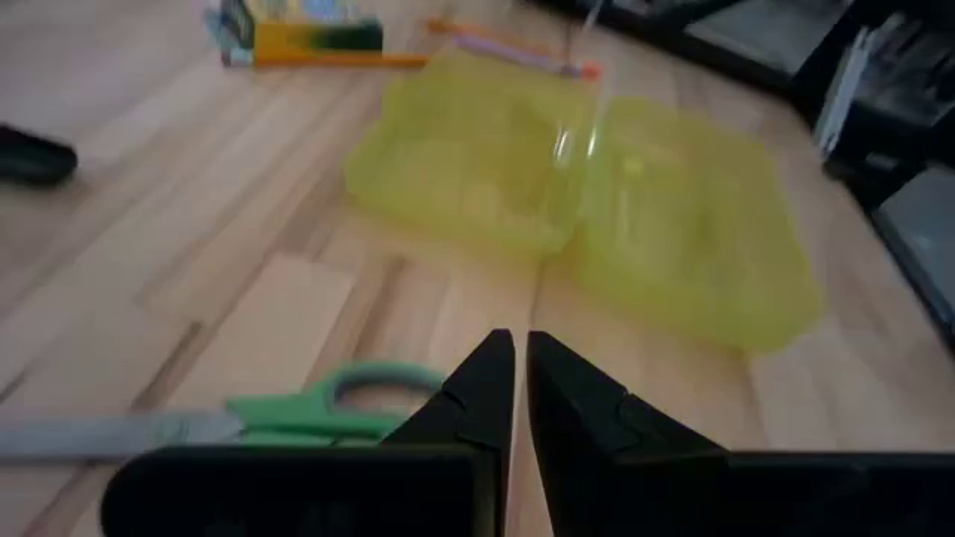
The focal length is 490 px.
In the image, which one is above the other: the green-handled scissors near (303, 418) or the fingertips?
the fingertips
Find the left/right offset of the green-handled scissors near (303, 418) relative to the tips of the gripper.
7.8 cm to the left
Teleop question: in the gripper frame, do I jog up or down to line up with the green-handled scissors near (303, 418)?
down
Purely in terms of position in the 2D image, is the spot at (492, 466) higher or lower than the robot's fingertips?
lower
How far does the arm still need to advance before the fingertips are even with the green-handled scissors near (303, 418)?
5.8 cm
